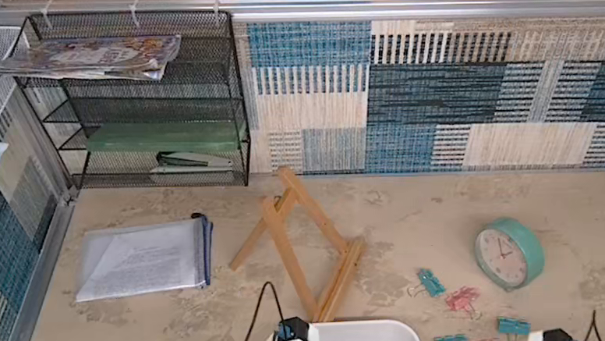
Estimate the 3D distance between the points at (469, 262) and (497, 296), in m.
0.08
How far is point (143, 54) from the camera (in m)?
0.90
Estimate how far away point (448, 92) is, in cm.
111.6
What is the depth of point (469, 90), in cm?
111.4
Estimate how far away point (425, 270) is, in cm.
106.2
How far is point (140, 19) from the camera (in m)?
0.94
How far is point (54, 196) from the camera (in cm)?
123.7
